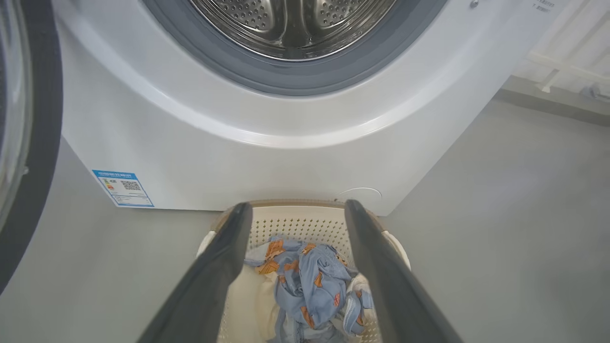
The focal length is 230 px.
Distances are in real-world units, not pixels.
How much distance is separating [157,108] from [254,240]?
10.60 inches

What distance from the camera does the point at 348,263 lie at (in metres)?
0.45

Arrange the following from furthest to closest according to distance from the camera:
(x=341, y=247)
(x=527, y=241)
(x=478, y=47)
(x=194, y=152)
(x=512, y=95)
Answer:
1. (x=512, y=95)
2. (x=527, y=241)
3. (x=341, y=247)
4. (x=194, y=152)
5. (x=478, y=47)

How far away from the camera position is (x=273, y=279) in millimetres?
386

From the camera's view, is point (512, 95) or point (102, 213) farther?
point (512, 95)

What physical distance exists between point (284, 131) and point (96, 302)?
0.39 m

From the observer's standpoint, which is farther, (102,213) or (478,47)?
(102,213)

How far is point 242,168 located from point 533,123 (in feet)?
4.77

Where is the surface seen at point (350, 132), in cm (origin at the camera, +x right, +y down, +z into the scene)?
(6.9, -5.0, 35.0)

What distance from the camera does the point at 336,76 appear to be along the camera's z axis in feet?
0.95

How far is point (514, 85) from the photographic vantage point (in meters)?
1.12

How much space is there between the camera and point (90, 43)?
224mm

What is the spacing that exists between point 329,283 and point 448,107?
307 millimetres

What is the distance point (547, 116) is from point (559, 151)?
235 millimetres

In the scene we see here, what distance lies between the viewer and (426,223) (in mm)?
584

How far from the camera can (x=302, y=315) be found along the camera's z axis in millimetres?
328

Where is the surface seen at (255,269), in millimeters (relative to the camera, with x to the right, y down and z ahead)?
(-83, 182, 412)

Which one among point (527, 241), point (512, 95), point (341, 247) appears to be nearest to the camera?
point (341, 247)

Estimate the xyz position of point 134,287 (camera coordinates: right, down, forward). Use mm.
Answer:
(-274, 197, 374)

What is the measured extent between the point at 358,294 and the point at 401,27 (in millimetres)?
370

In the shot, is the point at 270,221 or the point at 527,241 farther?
the point at 527,241

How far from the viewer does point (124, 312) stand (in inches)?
13.75

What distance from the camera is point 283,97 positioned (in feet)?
1.01
